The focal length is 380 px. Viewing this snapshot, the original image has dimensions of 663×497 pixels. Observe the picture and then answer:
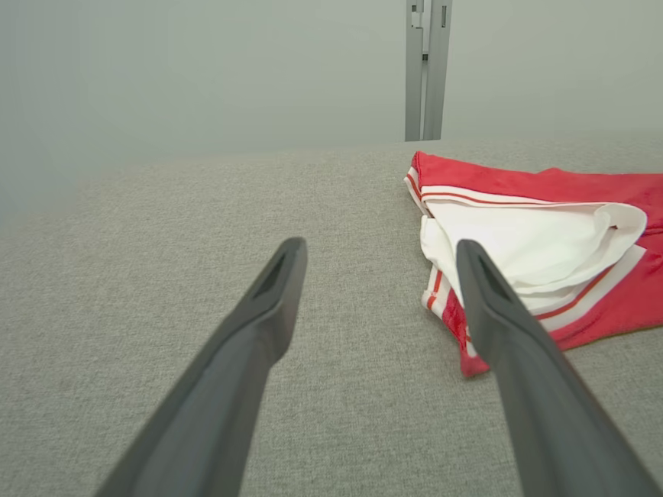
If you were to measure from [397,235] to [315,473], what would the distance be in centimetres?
17.5

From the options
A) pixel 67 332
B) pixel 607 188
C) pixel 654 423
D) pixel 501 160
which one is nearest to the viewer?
pixel 654 423

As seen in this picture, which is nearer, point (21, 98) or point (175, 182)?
point (175, 182)

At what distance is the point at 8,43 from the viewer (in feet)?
2.22

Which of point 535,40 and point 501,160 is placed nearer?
point 501,160

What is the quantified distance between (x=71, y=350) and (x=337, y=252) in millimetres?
182

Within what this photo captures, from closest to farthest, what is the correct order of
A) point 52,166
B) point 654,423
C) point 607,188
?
point 654,423, point 607,188, point 52,166

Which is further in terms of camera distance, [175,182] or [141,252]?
[175,182]

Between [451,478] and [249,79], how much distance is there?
2.375 ft

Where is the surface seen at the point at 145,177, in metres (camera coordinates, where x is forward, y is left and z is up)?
(0.451, 0.214, 0.083)

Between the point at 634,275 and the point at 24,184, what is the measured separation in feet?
3.52

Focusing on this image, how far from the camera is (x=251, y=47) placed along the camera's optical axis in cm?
68.1

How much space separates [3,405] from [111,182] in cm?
29.1

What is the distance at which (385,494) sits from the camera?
0.17 meters

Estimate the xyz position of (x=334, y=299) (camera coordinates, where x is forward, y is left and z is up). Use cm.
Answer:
(25.3, -0.3, -3.4)

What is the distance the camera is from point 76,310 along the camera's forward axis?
0.28m

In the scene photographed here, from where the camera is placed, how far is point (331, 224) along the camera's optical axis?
317 millimetres

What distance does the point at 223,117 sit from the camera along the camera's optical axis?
29.86 inches

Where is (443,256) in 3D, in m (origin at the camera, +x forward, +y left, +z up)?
(0.249, -0.076, -0.005)

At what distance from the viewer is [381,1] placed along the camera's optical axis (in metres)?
0.63

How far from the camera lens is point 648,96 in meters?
0.71

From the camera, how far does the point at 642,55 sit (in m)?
0.66

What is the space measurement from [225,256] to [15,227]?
0.26 m
